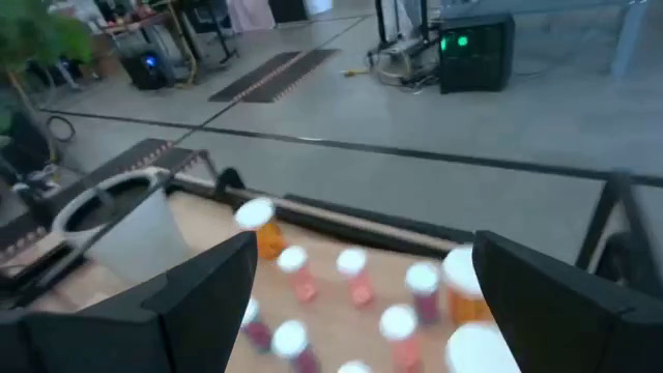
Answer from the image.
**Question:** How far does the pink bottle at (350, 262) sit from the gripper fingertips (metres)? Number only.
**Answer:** 0.216

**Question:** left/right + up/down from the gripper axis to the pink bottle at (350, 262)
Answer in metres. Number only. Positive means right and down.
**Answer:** [0.004, 0.123]

